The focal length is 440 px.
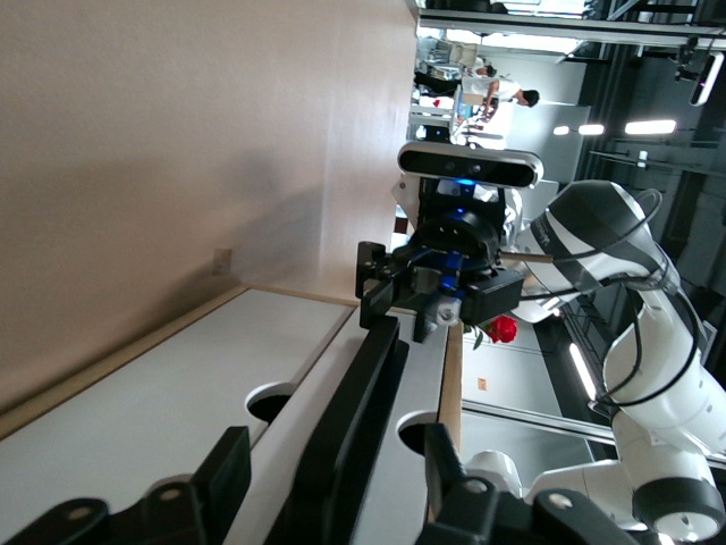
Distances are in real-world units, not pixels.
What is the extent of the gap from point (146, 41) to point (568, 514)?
0.295 m

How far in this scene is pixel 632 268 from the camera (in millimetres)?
452

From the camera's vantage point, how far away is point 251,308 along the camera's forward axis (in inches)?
14.05

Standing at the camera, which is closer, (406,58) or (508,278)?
(508,278)

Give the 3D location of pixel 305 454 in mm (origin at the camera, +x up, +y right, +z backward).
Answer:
(-63, -22, -156)

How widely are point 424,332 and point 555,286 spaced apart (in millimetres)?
212

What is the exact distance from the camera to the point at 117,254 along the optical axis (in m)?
0.255

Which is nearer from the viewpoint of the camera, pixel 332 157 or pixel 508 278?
pixel 508 278

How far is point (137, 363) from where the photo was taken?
0.263m

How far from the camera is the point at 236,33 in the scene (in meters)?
0.337

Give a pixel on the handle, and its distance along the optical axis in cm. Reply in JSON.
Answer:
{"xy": [363, 397], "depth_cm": 19.2}

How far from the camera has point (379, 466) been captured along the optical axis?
0.641 feet

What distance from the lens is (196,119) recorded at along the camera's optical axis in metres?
0.307

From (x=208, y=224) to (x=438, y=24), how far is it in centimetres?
113.6

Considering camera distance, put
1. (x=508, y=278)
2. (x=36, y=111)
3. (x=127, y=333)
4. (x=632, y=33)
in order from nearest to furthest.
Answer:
1. (x=36, y=111)
2. (x=127, y=333)
3. (x=508, y=278)
4. (x=632, y=33)

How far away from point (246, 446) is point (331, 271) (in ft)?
1.992

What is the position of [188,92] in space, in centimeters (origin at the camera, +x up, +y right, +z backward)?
(12.4, -12.0, -29.4)

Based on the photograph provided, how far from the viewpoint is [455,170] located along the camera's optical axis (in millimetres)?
329
